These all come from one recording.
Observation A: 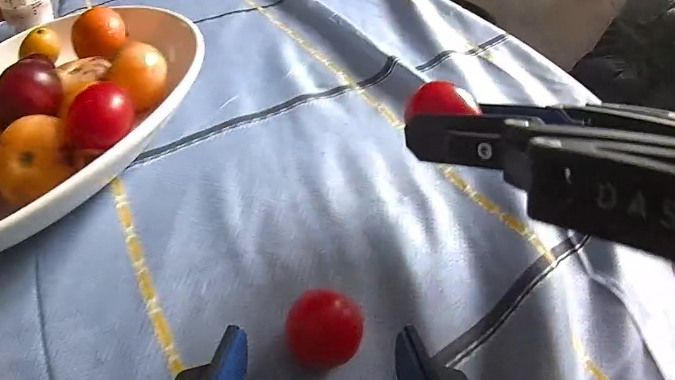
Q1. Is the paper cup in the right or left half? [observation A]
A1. Left

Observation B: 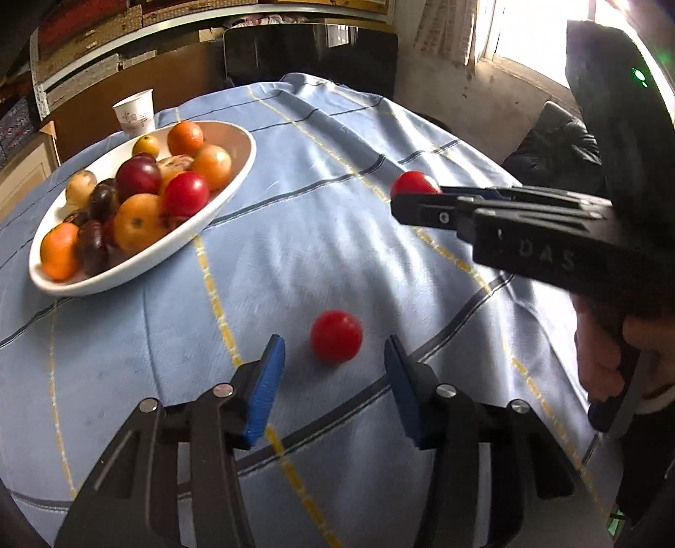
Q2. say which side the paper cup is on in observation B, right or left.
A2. Left

